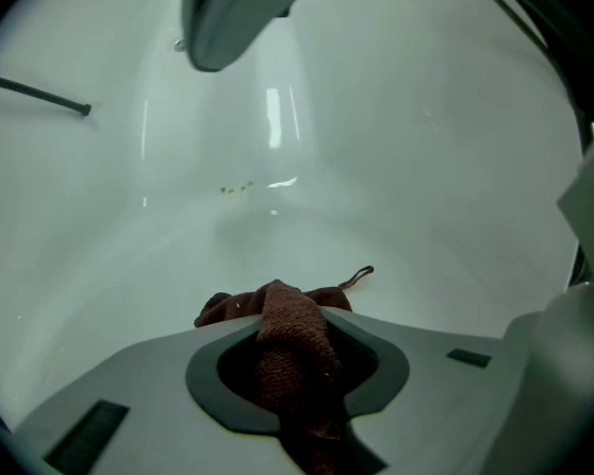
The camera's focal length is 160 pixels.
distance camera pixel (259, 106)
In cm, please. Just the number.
31.2

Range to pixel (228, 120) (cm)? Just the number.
31.0

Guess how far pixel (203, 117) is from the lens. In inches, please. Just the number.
11.6

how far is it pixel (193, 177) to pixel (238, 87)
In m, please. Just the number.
0.256

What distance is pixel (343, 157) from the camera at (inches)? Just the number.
12.6

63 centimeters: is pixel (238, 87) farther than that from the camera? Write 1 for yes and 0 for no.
0

